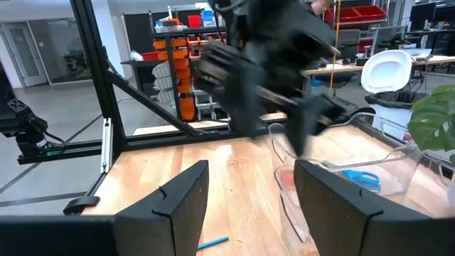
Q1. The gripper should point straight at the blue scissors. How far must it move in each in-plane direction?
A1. right: 26.1 centimetres / down: 19.7 centimetres

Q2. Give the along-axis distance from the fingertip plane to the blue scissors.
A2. 29.6 centimetres

